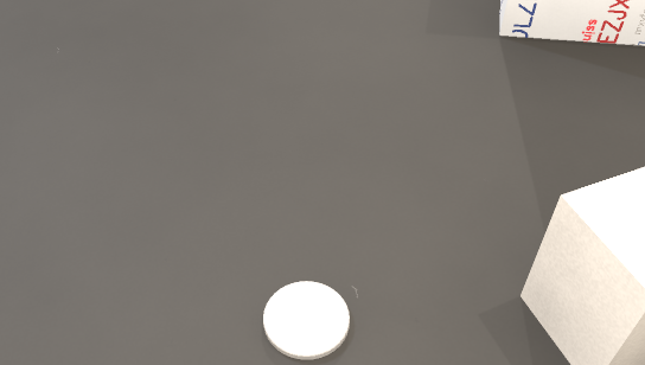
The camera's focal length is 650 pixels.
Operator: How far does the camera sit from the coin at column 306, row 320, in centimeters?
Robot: I'd estimate 16.0 cm.
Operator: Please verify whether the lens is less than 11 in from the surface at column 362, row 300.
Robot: yes
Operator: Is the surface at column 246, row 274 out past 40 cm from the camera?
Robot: no
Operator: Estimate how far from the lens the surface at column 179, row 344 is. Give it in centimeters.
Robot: It's about 15.8 cm away.
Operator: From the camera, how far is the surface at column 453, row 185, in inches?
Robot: It's 7.6 in away.
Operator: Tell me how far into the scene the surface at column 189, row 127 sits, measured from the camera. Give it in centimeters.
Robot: The depth is 21.1 cm.
